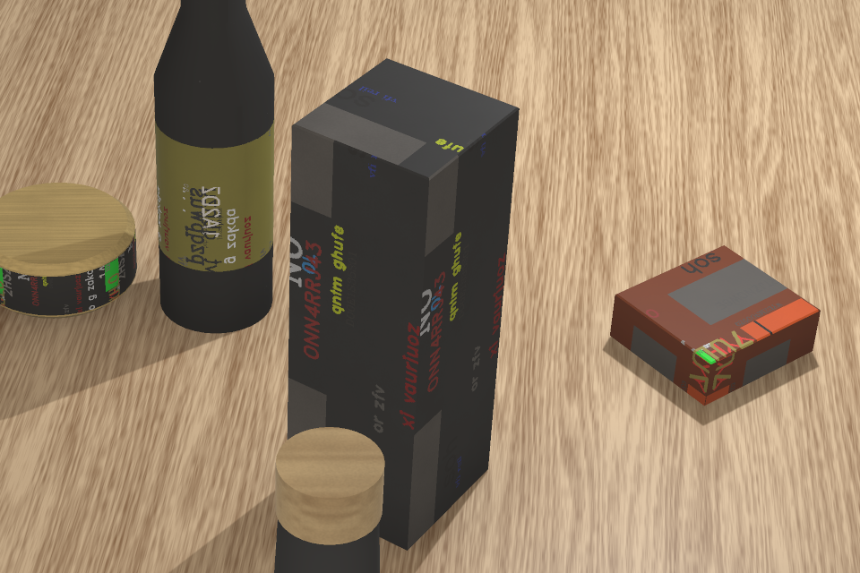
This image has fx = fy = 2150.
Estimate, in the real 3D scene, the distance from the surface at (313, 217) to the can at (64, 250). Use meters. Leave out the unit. 0.240
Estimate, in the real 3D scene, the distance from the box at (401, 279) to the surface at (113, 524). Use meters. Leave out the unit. 0.199
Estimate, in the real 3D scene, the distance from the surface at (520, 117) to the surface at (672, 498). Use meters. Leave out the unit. 0.352
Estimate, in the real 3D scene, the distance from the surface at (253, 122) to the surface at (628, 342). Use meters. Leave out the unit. 0.232
